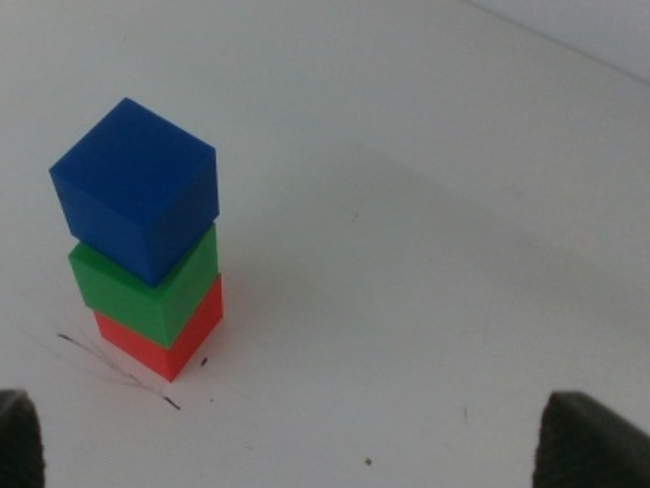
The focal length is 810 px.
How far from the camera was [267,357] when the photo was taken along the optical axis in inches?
18.07

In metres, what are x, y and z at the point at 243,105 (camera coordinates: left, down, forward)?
(0.056, -0.097, 0.564)

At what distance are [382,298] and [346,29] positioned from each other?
9.12 inches

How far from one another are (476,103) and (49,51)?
12.19 inches

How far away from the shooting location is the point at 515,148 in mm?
561

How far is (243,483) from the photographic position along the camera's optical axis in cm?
41.8

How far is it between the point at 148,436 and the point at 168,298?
96mm

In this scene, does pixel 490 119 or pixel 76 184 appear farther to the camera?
pixel 490 119

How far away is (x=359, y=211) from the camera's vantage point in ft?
1.712

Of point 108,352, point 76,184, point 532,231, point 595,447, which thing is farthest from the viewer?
point 532,231

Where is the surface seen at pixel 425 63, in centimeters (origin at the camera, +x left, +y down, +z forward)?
(-7.2, -13.1, 60.0)

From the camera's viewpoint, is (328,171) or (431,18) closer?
(328,171)

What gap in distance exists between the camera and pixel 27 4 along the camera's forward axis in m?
0.606

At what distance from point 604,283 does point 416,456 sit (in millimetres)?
162

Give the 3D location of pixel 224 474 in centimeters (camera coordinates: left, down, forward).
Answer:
(5.2, 11.9, 42.0)

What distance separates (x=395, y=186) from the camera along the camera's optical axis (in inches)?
21.07

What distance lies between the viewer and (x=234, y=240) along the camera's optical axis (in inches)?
19.75

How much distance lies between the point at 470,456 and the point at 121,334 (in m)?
0.194

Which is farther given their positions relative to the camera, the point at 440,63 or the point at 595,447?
the point at 440,63

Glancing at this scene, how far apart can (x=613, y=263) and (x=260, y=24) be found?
0.300 meters

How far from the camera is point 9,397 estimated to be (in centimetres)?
10.7

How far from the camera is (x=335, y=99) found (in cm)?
57.4

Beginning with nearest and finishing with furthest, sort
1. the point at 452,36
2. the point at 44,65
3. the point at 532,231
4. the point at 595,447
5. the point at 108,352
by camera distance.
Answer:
the point at 595,447, the point at 108,352, the point at 532,231, the point at 44,65, the point at 452,36
